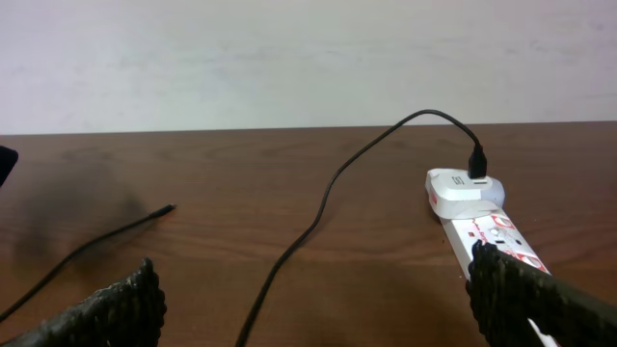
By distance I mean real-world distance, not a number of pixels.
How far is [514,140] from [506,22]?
7.51 inches

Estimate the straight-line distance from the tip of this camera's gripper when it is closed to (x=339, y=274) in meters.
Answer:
0.225

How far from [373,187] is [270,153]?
19.5cm

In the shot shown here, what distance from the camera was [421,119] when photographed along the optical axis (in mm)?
600

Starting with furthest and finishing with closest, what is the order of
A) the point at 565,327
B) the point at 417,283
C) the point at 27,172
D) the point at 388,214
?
1. the point at 27,172
2. the point at 388,214
3. the point at 417,283
4. the point at 565,327

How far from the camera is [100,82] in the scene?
62.1 centimetres

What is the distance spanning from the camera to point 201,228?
380mm

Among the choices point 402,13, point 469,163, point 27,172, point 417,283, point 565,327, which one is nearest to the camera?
point 565,327

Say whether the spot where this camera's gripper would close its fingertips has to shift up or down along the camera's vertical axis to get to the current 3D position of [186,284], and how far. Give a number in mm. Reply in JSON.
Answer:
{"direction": "down", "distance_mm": 76}

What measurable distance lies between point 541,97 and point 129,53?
759mm

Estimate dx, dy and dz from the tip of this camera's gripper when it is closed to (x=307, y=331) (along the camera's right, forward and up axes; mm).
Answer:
(1, 164, -97)

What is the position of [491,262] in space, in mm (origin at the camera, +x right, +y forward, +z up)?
(50, 84, -24)

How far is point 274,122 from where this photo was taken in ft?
2.057

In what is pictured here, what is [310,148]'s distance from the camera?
0.543 meters

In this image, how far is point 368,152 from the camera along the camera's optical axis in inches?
20.45

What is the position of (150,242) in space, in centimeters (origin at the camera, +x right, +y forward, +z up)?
(-18.1, 36.4, -8.2)

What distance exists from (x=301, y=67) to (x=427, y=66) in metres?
0.222

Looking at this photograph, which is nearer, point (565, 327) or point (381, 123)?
point (565, 327)

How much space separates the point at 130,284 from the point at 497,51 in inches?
24.42

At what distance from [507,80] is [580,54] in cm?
11.0

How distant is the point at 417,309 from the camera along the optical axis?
0.881 ft

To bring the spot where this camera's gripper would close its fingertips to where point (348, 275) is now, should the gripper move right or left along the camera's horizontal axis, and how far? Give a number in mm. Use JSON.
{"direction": "right", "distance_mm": 42}

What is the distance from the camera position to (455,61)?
1.759ft

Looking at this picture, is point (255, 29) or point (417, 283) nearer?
point (417, 283)

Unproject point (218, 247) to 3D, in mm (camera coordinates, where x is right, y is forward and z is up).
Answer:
(-98, 350, -84)

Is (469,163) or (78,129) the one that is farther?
(78,129)

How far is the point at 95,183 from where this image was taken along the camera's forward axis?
490mm
